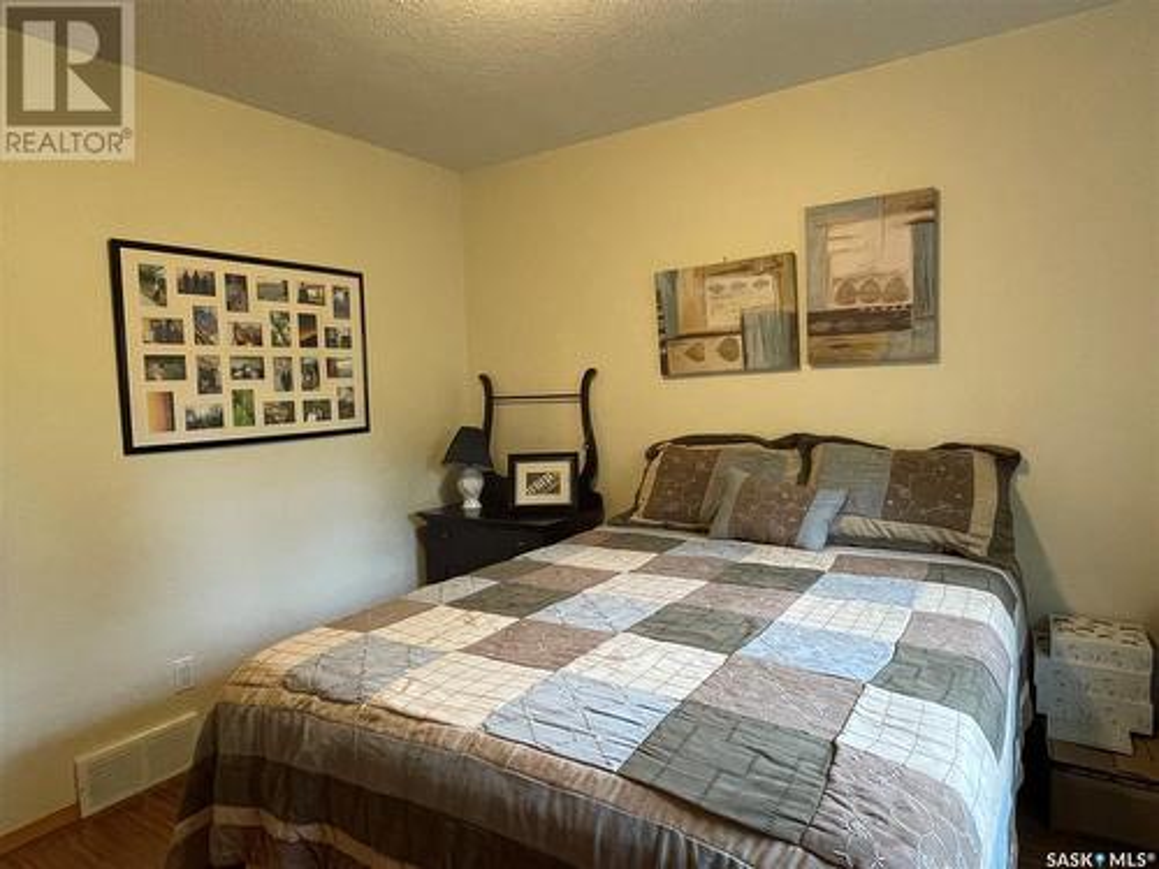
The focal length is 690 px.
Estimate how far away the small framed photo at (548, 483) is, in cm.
315.2
